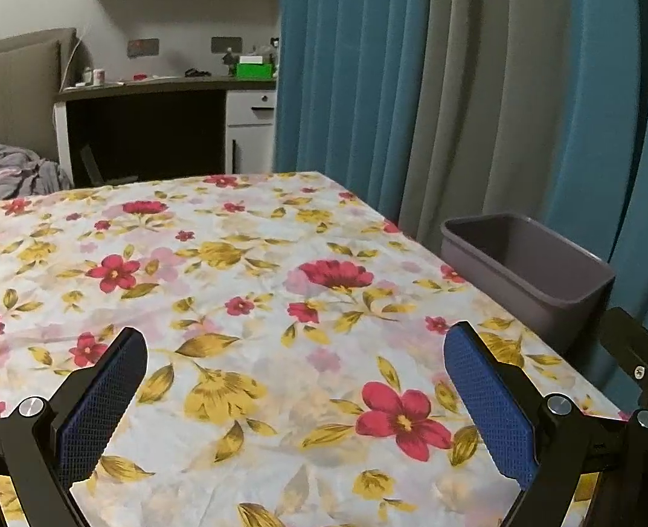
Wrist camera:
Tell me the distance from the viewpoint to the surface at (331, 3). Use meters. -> about 0.907 meters
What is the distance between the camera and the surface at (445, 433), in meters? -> about 0.256 meters
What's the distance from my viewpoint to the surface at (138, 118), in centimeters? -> about 145.1 centimeters
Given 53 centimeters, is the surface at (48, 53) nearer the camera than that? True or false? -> false
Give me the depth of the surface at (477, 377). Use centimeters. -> about 9.4 centimeters
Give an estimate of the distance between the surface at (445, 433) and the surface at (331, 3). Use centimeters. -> about 111.9 centimeters
